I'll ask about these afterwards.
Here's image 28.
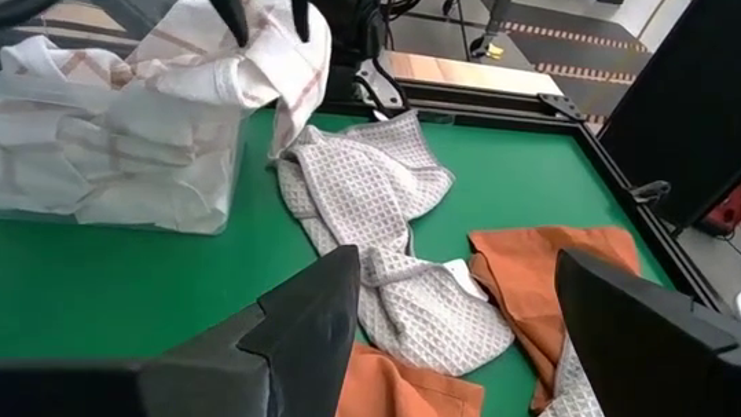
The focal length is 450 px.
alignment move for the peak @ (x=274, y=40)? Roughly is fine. I'd say 11cm left and 4cm up.
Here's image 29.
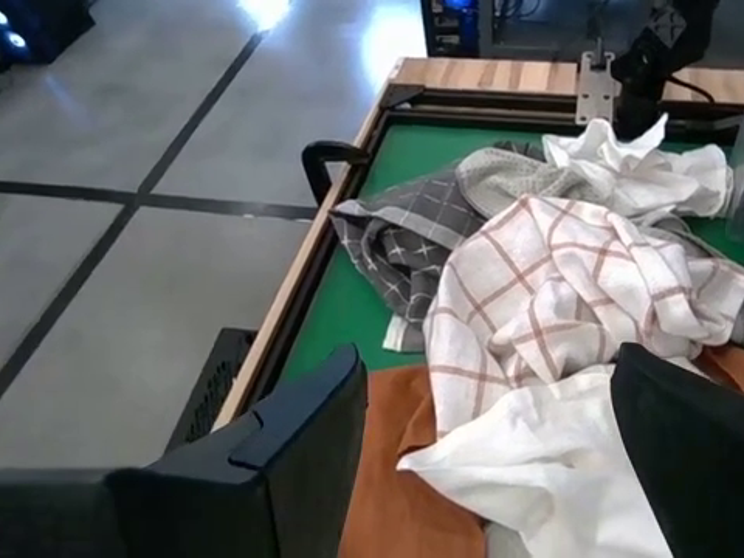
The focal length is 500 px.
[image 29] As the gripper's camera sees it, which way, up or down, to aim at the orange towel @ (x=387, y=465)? That's a move down.
